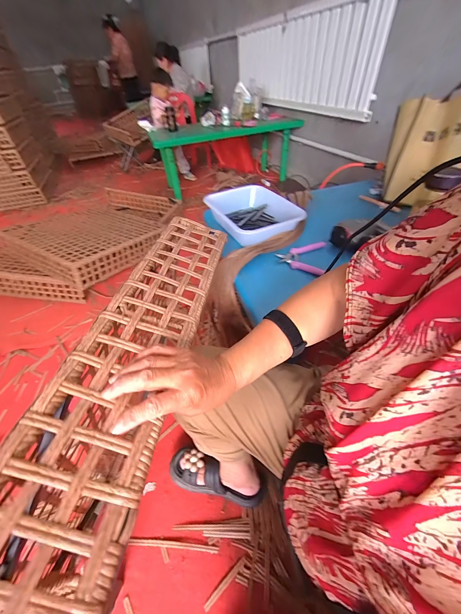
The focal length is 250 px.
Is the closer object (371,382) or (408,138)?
(371,382)

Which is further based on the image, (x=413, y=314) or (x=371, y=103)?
(x=371, y=103)

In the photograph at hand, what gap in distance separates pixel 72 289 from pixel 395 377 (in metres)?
1.409

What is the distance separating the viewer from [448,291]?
172 millimetres

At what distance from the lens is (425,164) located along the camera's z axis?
0.826 metres

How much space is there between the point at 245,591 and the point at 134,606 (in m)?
0.252

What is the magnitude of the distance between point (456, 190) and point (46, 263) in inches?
57.70

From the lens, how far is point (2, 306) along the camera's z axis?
1.265 meters

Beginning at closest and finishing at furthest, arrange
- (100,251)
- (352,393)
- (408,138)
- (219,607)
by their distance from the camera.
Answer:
(352,393) < (219,607) < (408,138) < (100,251)

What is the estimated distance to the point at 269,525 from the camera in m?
0.648

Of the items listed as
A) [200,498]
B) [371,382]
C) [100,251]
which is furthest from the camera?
[100,251]

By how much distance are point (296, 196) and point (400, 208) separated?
364mm

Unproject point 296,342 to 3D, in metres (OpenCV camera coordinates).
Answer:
(0.096, 0.051, 0.355)

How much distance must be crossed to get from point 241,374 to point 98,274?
3.681ft

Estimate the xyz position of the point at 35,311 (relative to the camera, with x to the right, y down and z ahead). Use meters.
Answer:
(-0.991, 0.022, 1.250)

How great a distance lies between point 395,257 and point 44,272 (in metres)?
1.483

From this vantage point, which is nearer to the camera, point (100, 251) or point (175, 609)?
point (175, 609)

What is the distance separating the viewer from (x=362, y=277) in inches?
10.85

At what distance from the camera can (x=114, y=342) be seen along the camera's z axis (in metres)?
0.321

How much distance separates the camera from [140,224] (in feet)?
5.089

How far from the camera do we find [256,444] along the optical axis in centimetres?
44.1

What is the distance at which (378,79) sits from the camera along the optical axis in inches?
73.83

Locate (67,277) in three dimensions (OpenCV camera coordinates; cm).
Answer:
(-75.0, -13.5, 113.6)
